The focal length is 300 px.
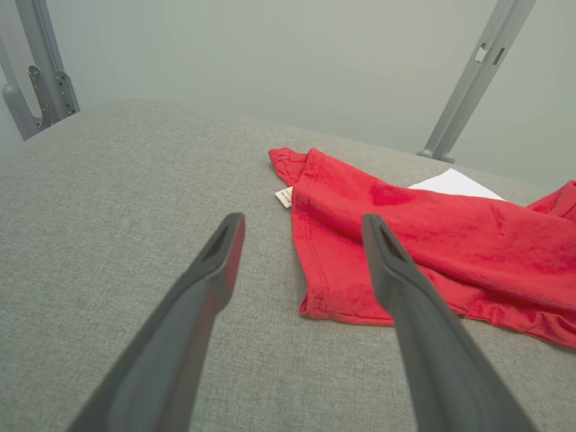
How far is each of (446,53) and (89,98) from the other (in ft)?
2.791

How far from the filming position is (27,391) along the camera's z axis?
0.157 meters

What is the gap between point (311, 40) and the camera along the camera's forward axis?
1.982 feet

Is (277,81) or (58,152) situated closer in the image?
(58,152)

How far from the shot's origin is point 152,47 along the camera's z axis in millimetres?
636

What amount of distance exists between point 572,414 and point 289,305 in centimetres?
20.3

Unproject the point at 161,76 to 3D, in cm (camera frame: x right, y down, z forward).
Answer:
(-29.5, -32.8, 67.7)

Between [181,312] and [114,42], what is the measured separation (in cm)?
78.4

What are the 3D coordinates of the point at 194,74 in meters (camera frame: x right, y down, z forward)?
(-0.215, -0.329, 0.668)

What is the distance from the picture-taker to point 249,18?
0.586 metres

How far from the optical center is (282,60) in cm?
63.4

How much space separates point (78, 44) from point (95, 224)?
2.123 feet

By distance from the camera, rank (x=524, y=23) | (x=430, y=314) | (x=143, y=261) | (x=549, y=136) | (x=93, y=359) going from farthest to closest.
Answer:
(x=549, y=136) → (x=524, y=23) → (x=143, y=261) → (x=93, y=359) → (x=430, y=314)

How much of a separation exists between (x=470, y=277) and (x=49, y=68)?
3.013 feet

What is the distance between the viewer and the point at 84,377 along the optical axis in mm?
166

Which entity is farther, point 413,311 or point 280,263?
point 280,263

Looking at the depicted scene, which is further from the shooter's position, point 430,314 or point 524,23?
point 524,23

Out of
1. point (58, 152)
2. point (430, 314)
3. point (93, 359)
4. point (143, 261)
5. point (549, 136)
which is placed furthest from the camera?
point (549, 136)

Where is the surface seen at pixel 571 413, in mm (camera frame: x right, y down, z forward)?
(190, 133, 183)

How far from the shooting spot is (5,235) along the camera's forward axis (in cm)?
22.2

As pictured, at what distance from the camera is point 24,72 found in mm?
663

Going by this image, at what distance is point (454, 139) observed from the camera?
0.712 m

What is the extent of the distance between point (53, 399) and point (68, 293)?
66mm
